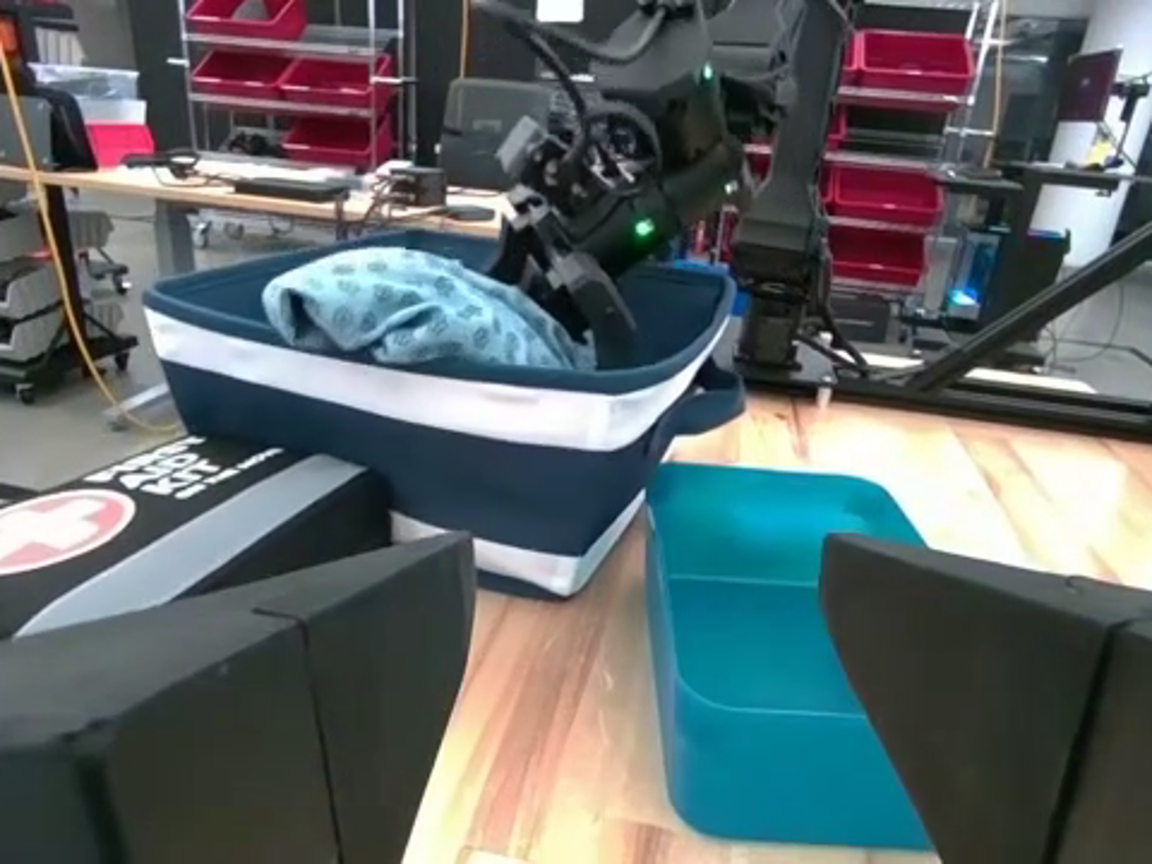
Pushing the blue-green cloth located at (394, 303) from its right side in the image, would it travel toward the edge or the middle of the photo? the edge
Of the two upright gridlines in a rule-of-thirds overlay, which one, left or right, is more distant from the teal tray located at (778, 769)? left
